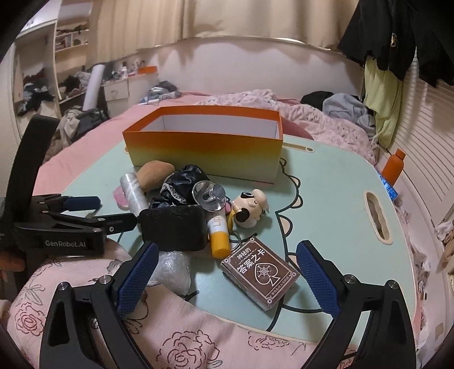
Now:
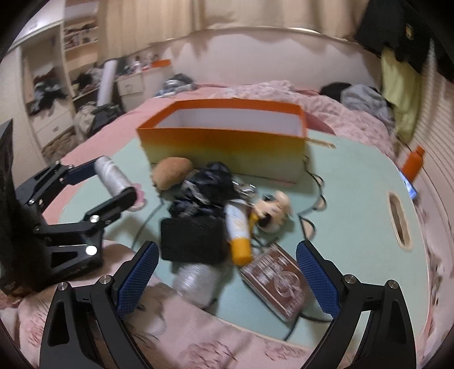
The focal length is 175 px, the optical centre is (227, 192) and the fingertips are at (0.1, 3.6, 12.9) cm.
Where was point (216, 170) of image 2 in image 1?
[192, 172]
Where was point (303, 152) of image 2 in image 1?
[280, 156]
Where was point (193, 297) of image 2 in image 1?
[172, 282]
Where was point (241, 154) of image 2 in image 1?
[221, 157]
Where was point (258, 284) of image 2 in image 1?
[238, 275]
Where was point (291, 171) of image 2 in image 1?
[269, 172]
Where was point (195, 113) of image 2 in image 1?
[179, 118]
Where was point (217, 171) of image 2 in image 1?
[193, 172]
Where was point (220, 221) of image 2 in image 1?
[198, 209]
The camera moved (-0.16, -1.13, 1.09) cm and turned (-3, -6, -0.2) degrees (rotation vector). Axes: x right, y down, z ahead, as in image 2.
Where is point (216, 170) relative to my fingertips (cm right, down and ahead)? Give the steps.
In image 1: (192, 172)
Lens distortion: small
Without the rotation = (192, 172) rotated by (3, 6, 0.2) degrees = (211, 163)
Disparity in y = 163 - 170 = -7 px, too small to triangulate
Depth by eye ≈ 18.5 cm
Right of the camera = (x - centre x) · depth / focal length = (216 - 227) · 18.5 / 175 = -1.2 cm
Down from the camera = (y - centre y) · depth / focal length = (170 - 192) · 18.5 / 175 = -2.3 cm
Offset = (right, down, depth) - fingertips = (-1.2, -2.3, 18.5) - (0.1, 3.6, 12.9) = (-1.3, -5.9, 5.6) cm
If I closed now, would that point be between the fingertips? no
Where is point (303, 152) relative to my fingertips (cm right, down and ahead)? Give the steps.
In image 1: (280, 156)
Lens distortion: small
Without the rotation = (280, 156) rotated by (3, 6, 0.2) degrees = (302, 145)
Disparity in y = 145 - 152 = -7 px, too small to triangulate
Depth by eye ≈ 18.4 cm
Right of the camera ≈ 8.7 cm
Down from the camera ≈ -4.6 cm
Offset = (right, down, depth) - fingertips = (8.7, -4.6, 18.4) - (0.1, 3.6, 12.9) = (8.6, -8.2, 5.5) cm
If I closed now, would that point be between the fingertips? no
